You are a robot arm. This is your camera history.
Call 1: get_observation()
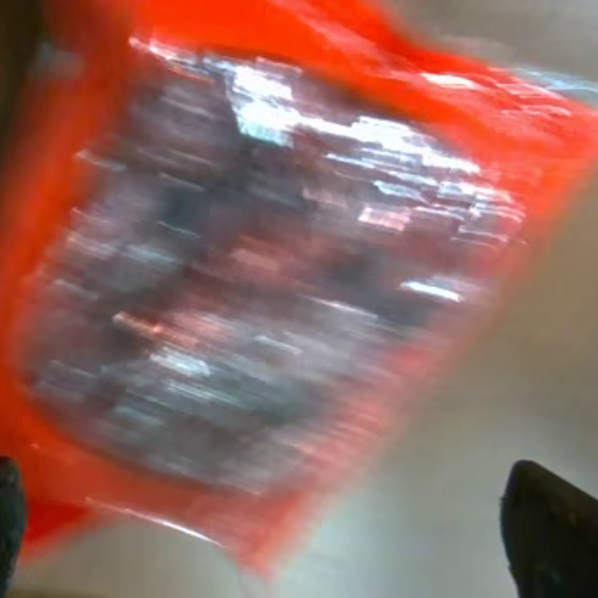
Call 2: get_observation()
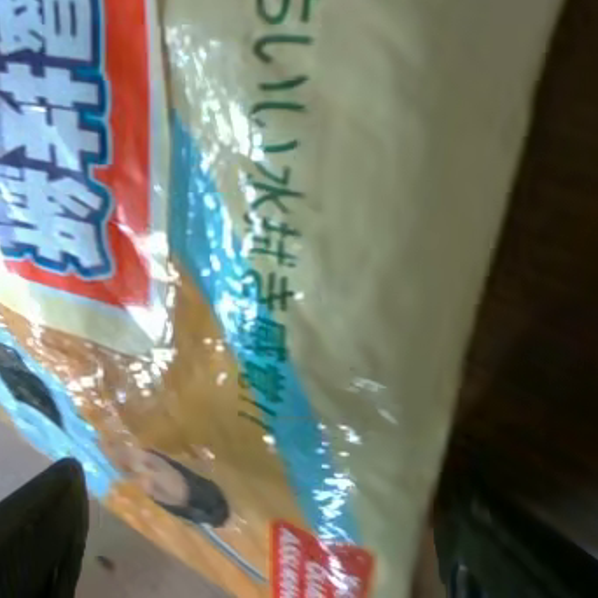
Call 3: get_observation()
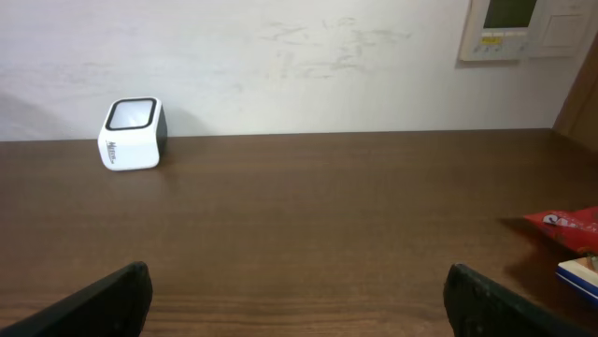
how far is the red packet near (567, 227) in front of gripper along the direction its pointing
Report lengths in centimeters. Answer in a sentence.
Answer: For the fingertips to be even with the red packet near (567, 227), the arm must advance 19.8 cm.
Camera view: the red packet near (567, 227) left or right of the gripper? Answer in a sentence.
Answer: For alignment with the red packet near (567, 227), the direction of travel is right.
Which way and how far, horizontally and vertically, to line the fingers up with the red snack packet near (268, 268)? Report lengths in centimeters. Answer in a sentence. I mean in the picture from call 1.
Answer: For a straight-on approach to the red snack packet near (268, 268), shift the end effector 0.2 cm right and 1.2 cm up.
